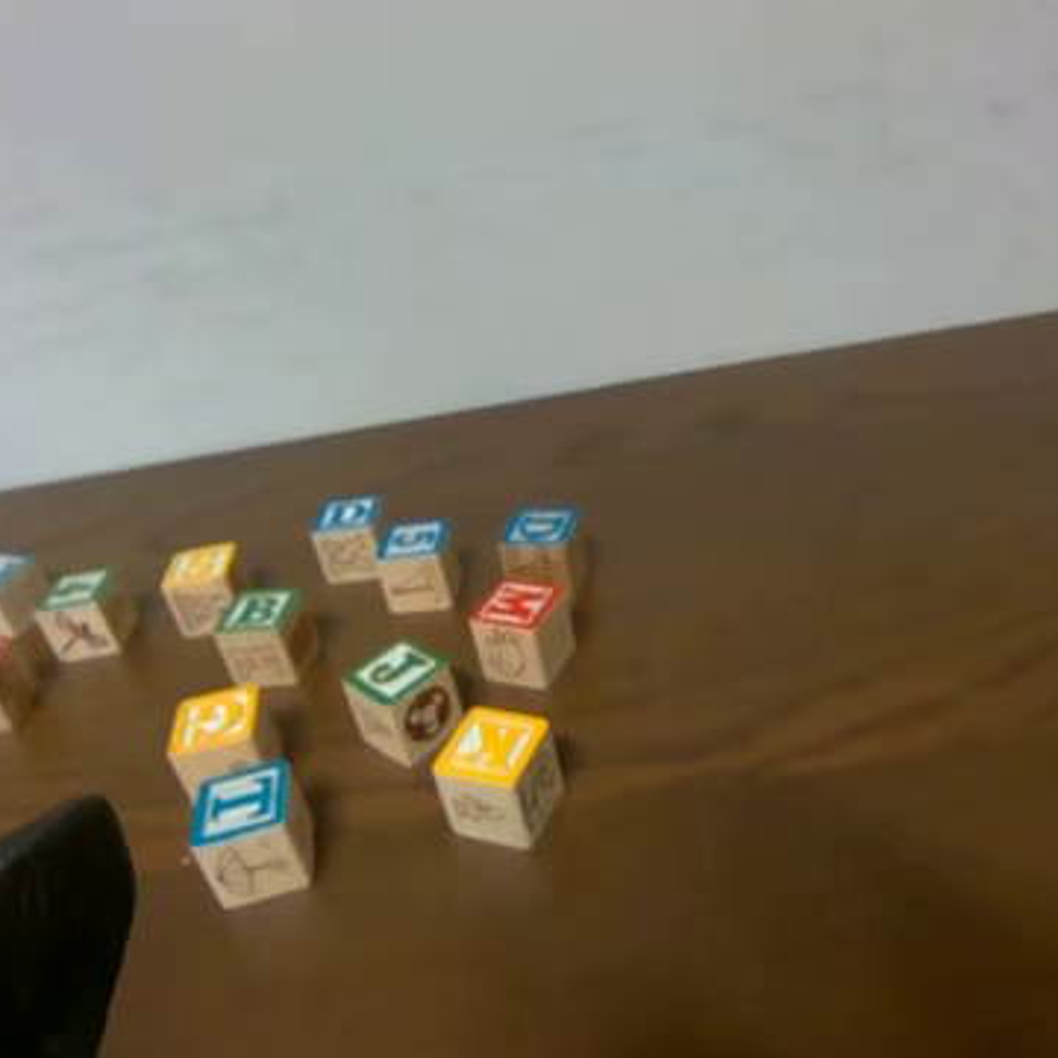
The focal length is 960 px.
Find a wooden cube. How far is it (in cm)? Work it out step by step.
Location: (251, 836)
Edges: (232, 773), (270, 893)
Apparent span = sqrt((270 - 232)**2 + (893 - 773)**2) = 126 px
Actual span ~ 4.0 cm
Distance = focal length * actual span / apparent span = 960 * 4.0 / 126 = 30.5 cm
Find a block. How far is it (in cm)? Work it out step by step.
Location: (498, 762)
Edges: (483, 840), (512, 714)
Apparent span = sqrt((512 - 483)**2 + (840 - 714)**2) = 129 px
Actual span ~ 4.2 cm
Distance = focal length * actual span / apparent span = 960 * 4.2 / 129 = 31.3 cm
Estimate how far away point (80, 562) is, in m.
0.525
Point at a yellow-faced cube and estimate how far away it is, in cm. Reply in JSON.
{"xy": [224, 739], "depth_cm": 33.2}
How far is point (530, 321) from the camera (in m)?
0.597
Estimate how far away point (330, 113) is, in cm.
52.9
